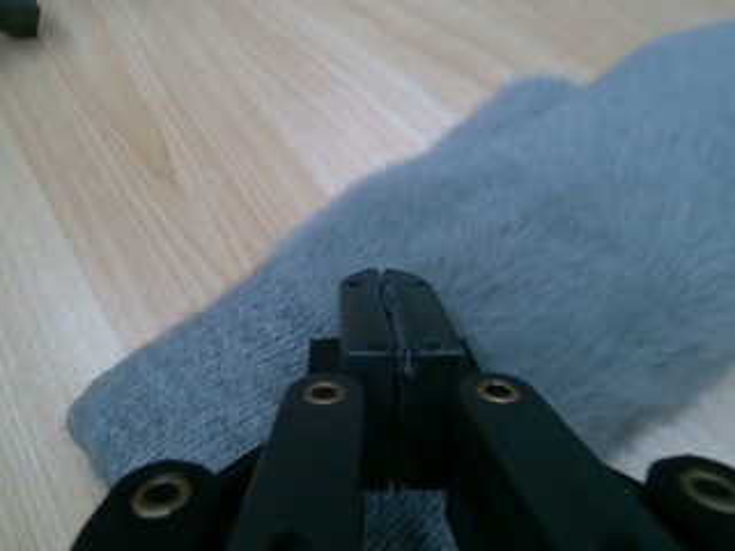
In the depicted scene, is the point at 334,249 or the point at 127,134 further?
the point at 127,134

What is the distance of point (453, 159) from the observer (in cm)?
15.1

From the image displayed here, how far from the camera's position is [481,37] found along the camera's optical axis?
18.6 cm

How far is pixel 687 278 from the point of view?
11.8cm

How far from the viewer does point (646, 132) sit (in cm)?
15.4

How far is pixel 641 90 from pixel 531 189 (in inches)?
2.12

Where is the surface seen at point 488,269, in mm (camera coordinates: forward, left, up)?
(122, -29, 1)

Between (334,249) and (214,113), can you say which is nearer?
(334,249)

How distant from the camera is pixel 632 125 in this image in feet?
0.512

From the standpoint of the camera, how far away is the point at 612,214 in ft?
0.464

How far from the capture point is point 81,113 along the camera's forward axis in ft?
0.587

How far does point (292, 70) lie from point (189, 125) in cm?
4.3

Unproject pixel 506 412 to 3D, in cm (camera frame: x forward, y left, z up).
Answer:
(6.5, -1.8, -1.8)

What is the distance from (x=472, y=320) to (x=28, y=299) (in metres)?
0.130

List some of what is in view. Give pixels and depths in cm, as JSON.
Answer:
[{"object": "fuzzy mitten", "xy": [563, 207], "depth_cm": 14.4}]

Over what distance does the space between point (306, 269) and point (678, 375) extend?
0.085m

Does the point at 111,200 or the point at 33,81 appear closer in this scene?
the point at 111,200

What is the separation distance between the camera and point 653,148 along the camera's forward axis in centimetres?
15.1
